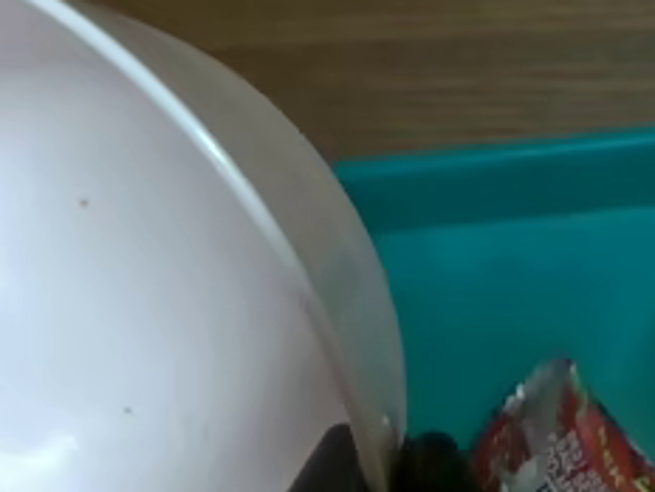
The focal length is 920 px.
Relative to the camera, the spot at pixel (588, 91) is deeper than the spot at pixel (247, 326) by ten centimetres.
From the viewpoint of this photo, the spot at pixel (153, 352) is thirteen centimetres away.
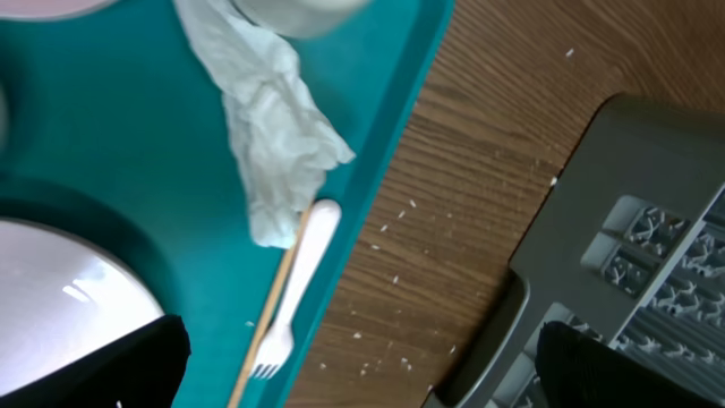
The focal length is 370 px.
From the viewpoint of this photo, the spot at pixel (525, 56) is twenty-six centimetres away.
